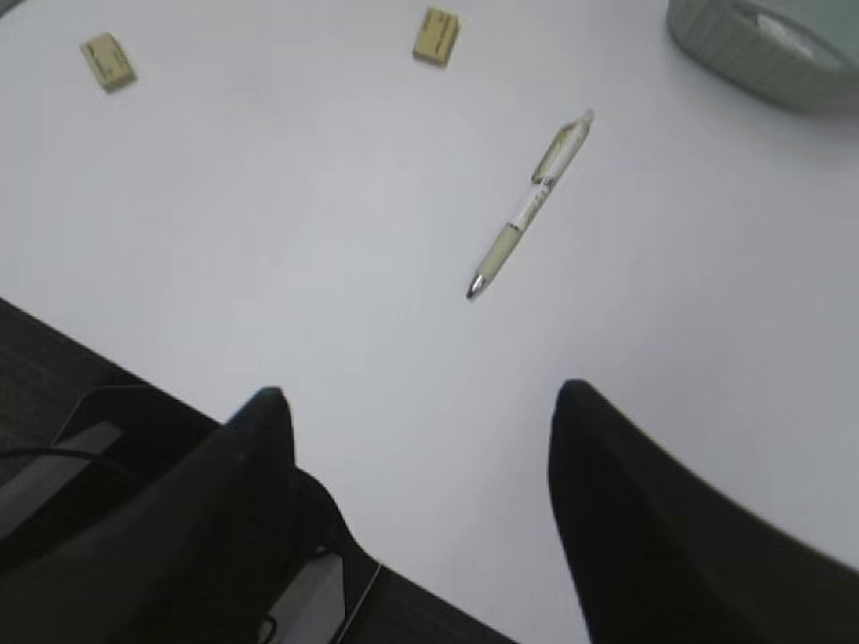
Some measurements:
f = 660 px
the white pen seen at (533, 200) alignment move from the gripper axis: right: 0.07 m and down: 0.04 m
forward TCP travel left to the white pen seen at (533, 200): 0.29 m
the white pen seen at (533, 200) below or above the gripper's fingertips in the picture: above
